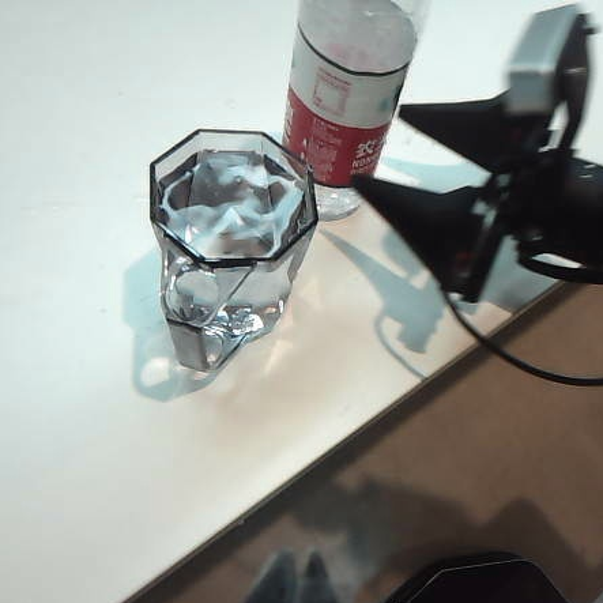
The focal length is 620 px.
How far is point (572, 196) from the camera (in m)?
0.34
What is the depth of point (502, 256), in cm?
44.1
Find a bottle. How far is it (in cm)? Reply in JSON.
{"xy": [354, 46], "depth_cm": 30.6}
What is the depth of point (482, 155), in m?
0.40
